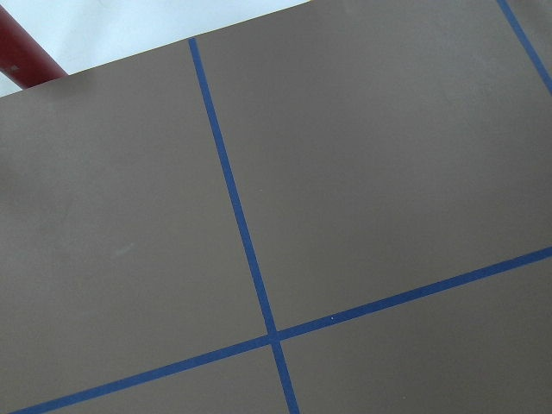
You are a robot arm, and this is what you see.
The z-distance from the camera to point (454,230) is 18 inches.
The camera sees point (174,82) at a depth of 21 inches.
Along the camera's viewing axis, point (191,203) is 19 inches out.
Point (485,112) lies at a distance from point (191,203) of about 15 inches.
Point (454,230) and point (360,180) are 5 inches apart.
